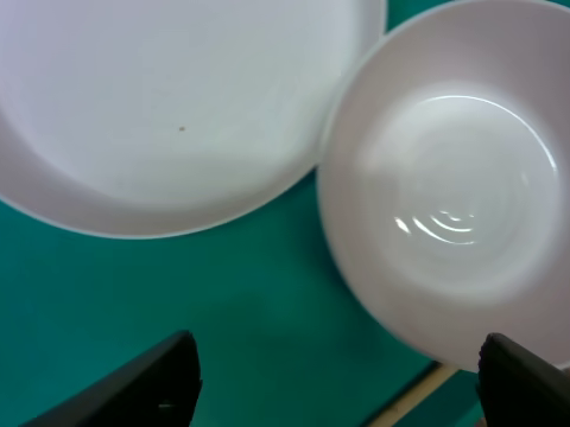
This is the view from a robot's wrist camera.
Aligning with the plate near column 144, row 107. Lateral correction? Vertical correction? In inches, please. Round it. 3 in to the left / 2 in up.
Teleop check — nudging the hand 2 in forward, would it still be short of the plate near column 144, row 107? Yep.
